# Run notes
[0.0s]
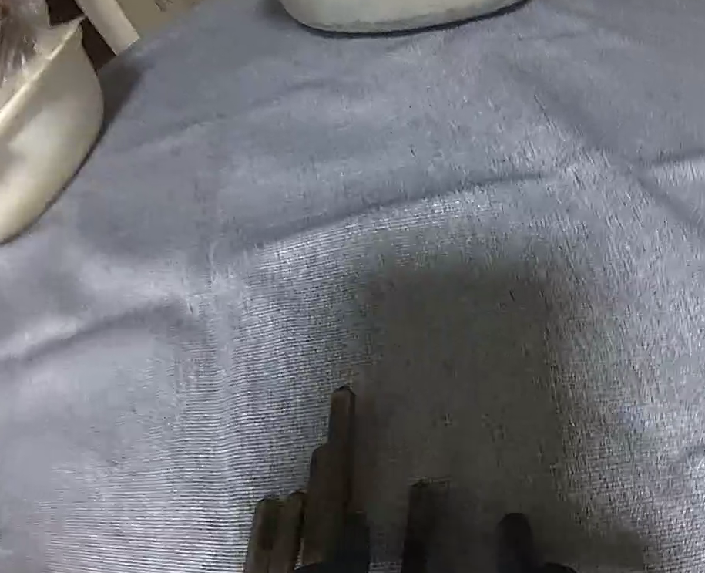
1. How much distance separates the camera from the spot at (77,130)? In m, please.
0.282 meters
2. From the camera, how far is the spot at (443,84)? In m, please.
0.209 meters
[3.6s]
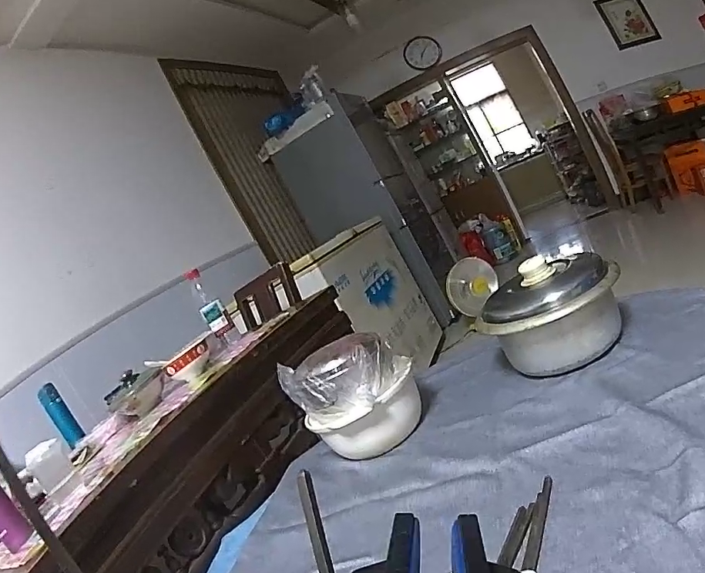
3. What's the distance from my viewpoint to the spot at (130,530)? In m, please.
0.522 meters
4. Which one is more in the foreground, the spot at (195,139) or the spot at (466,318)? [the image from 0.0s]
The spot at (466,318)
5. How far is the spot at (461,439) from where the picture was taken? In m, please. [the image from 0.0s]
0.126 meters
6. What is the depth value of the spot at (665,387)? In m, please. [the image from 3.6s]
0.425 meters
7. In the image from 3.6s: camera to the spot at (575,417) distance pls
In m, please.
0.472 meters
